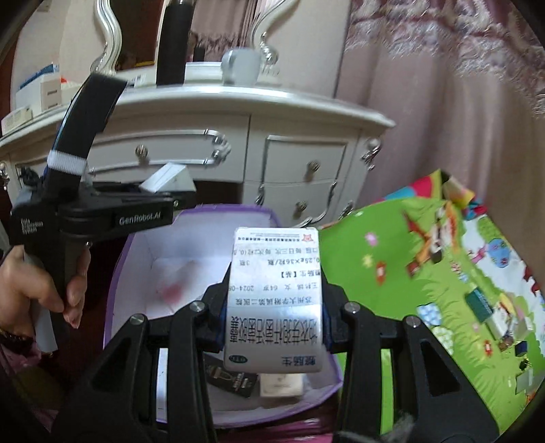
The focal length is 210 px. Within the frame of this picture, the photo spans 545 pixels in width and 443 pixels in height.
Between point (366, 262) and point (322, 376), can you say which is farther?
point (366, 262)

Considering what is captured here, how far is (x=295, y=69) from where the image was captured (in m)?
0.710

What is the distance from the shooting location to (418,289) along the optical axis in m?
0.255

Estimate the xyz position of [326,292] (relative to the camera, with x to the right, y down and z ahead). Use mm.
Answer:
(24, 37, 91)

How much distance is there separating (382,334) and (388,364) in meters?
0.178

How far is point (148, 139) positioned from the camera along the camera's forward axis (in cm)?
34.8

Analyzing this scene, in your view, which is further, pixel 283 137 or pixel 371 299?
pixel 283 137

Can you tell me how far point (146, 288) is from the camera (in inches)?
11.80

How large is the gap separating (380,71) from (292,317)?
2.463 ft

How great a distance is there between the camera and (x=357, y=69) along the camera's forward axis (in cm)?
64.0

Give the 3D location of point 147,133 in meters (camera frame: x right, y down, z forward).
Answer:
(-0.255, -0.157, 0.338)

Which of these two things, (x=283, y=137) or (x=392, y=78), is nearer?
(x=283, y=137)

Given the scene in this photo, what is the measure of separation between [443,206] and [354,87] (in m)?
0.596

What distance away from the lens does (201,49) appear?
0.764 m

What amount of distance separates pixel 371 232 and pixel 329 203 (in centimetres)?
30.5

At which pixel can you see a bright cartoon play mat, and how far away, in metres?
(426, 273), 0.285 metres

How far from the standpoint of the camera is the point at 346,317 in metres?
0.073

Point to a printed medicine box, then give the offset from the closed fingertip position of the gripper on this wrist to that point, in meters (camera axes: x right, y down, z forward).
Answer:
(276, 300), offset (-0.001, 0.000, -0.047)

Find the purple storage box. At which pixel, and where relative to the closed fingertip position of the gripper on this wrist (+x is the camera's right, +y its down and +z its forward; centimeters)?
[136,239], offset (-22.7, 0.7, 15.5)

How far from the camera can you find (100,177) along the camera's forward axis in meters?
0.347
